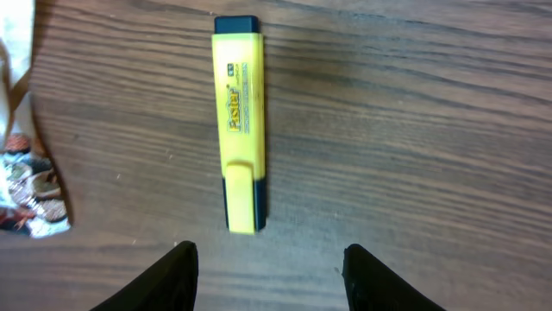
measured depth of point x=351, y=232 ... 16.8 centimeters.
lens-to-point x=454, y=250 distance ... 15.9 centimeters.
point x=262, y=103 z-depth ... 14.8 centimeters.
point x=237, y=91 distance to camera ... 13.9 centimeters.
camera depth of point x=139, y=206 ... 19.2 centimeters.
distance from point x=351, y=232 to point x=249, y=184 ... 6.9 centimeters.
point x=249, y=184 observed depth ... 15.4 centimeters.
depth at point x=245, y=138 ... 14.7 centimeters.
